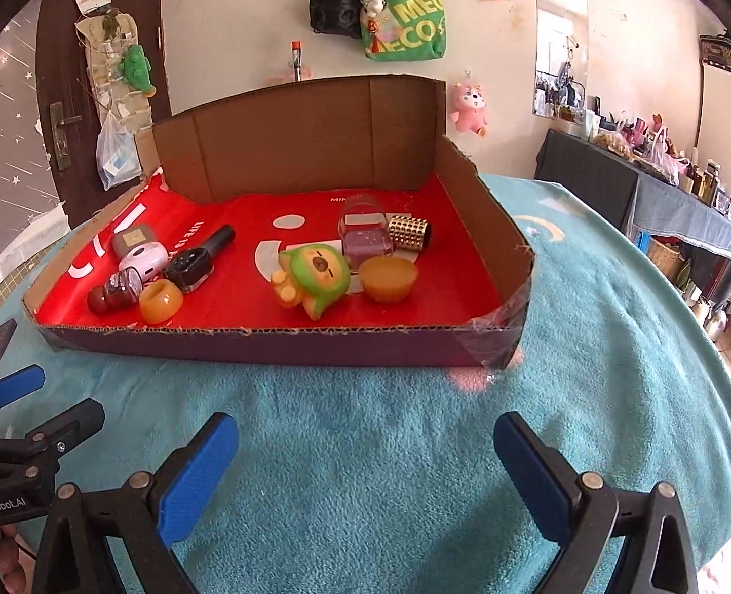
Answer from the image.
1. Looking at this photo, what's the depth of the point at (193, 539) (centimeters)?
8.7 cm.
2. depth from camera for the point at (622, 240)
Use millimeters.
274 mm.
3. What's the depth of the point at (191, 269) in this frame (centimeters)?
20.8 cm.
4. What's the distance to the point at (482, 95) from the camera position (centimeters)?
110.1 cm.
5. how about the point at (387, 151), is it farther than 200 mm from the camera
Yes.
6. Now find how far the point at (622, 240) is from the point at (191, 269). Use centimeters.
44.6 cm.
